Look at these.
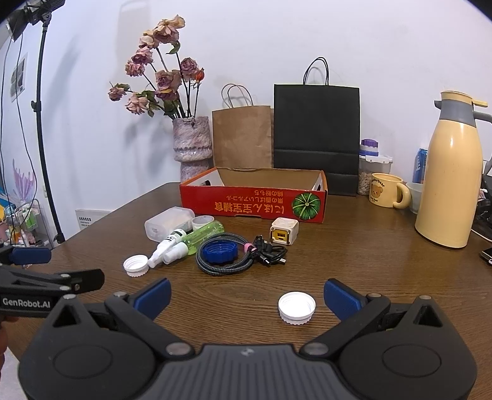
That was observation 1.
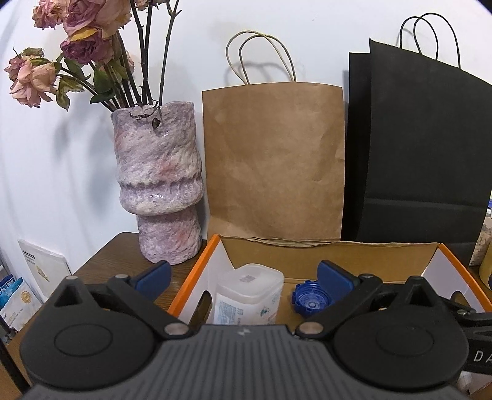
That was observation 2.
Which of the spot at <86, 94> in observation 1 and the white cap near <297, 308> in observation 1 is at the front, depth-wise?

white cap near <297, 308> in observation 1

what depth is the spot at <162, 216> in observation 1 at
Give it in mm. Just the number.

434

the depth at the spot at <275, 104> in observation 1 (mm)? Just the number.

647

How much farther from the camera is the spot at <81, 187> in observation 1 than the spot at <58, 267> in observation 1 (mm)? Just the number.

771

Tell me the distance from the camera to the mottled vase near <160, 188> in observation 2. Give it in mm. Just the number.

285

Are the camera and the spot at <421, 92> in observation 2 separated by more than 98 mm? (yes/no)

Yes

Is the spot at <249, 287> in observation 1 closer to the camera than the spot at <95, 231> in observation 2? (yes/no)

Yes

